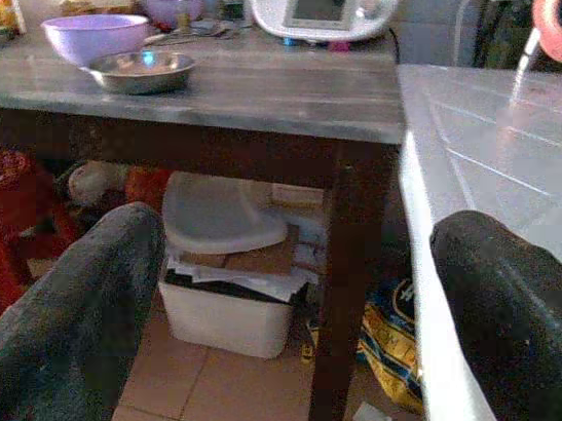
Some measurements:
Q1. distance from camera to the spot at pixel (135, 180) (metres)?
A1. 1.091 metres

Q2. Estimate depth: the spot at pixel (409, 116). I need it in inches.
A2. 16.7 inches

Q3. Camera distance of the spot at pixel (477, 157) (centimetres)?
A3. 33.5 centimetres

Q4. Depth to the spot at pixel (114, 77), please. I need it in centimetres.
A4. 45.7 centimetres

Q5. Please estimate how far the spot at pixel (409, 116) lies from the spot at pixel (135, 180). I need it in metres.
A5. 0.845 metres

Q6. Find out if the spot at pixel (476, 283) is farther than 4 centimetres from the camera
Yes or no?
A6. Yes

